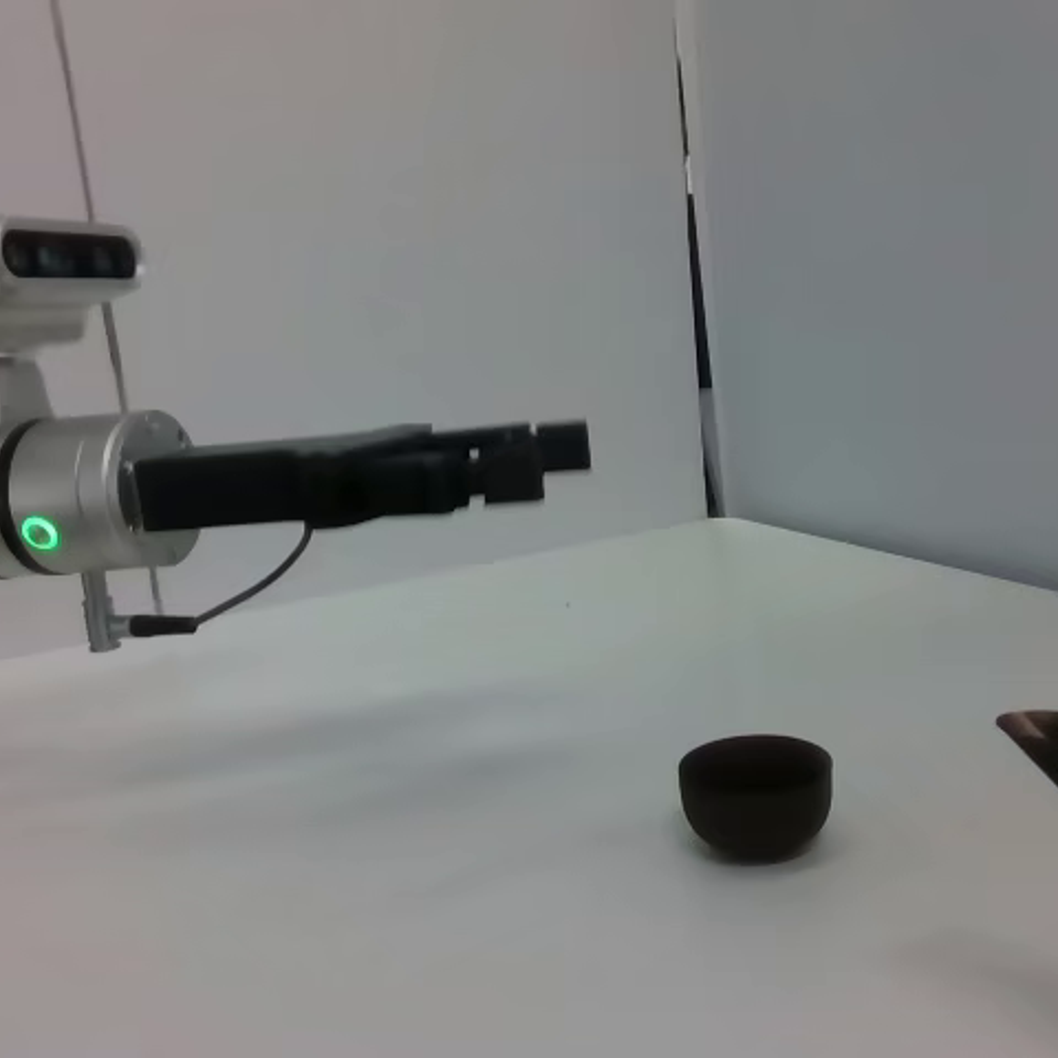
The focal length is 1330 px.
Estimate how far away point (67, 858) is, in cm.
49.9
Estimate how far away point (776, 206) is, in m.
0.856
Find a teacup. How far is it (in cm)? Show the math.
Position in the image: (757, 796)
Edge pixels: (682, 799), (829, 799)
Size in the image = 829 - 682 = 147 px
True size: about 4.8 cm
Depth = focal length * true size / size in the image = 1330 * 4.8 / 147 = 43.4 cm
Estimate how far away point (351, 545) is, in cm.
86.5
